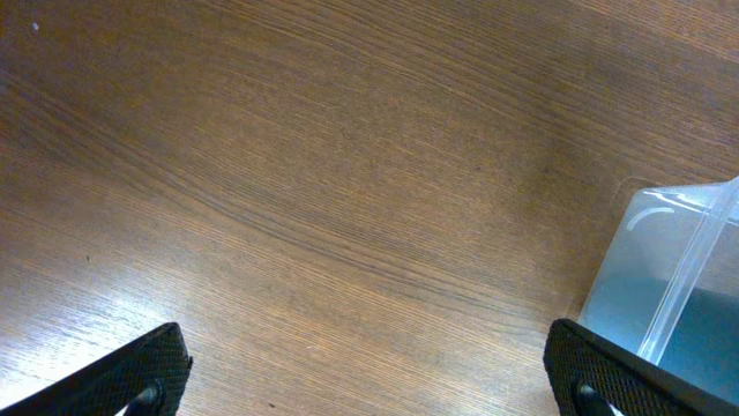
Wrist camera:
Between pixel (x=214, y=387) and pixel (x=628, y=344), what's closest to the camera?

pixel (x=628, y=344)

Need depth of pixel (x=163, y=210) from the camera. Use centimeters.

32.1 cm

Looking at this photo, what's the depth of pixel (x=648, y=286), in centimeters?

24.5 cm

